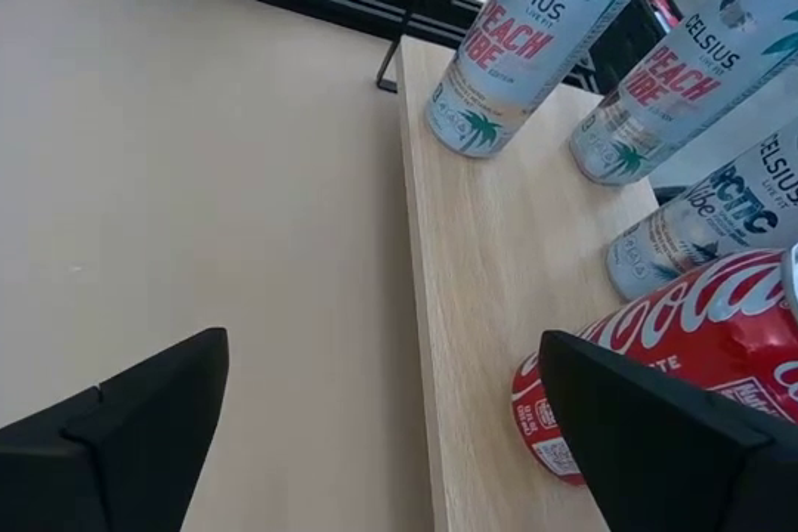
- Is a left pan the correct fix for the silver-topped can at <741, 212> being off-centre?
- No
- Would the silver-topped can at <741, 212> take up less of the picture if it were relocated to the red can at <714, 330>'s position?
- No
